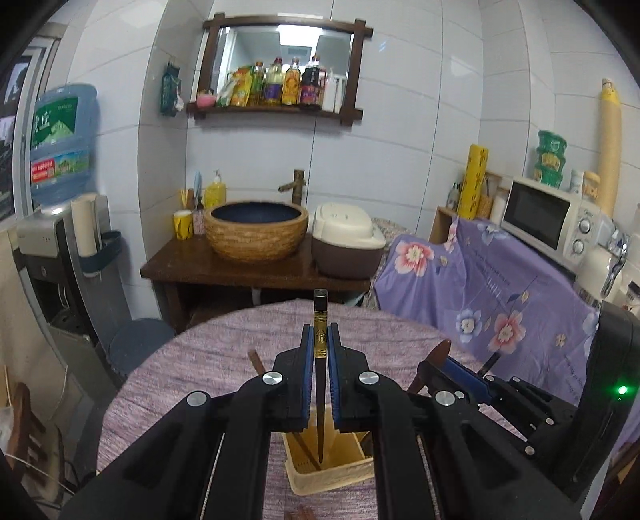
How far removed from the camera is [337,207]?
840 mm

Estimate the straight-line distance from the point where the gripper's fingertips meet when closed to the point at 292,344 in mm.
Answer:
393

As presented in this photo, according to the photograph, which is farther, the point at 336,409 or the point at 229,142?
the point at 229,142

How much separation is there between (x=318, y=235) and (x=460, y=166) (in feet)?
3.19

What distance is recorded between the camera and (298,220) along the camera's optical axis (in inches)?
31.74

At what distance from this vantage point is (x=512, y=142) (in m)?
0.79

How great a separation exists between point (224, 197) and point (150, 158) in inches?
16.51

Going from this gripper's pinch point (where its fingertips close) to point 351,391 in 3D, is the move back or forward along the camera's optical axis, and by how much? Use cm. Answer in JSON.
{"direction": "back", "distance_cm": 5.5}

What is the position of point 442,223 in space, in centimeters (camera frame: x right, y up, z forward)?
(64.8, 24.3, 118.1)

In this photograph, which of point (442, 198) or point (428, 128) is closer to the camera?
point (428, 128)

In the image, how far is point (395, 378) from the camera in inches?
17.09

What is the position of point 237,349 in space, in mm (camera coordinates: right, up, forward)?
(-171, -164, 461)

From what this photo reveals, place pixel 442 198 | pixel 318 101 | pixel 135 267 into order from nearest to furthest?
pixel 135 267 < pixel 318 101 < pixel 442 198

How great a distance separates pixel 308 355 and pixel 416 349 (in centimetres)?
49.2

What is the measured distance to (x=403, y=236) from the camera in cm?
86.6

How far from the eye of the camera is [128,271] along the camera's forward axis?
2.425 ft

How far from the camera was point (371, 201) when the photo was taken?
115.6 cm

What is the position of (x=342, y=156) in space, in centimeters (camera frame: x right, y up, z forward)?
(9.9, 51.4, 103.9)

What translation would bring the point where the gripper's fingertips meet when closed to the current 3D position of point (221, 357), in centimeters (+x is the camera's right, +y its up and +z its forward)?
(-19.7, -14.0, 30.4)

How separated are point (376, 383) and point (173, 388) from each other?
42.6 centimetres

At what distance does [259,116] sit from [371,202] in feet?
2.20

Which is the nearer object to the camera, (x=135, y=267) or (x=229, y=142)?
(x=135, y=267)

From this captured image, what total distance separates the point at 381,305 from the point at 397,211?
60.6 cm

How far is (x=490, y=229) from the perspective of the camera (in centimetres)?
82.2

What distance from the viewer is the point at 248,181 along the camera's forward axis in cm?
104.0

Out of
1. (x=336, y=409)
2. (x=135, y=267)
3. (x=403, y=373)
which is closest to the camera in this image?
(x=336, y=409)

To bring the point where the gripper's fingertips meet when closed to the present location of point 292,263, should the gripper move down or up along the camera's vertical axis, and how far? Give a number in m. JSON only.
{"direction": "up", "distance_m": 0.051}
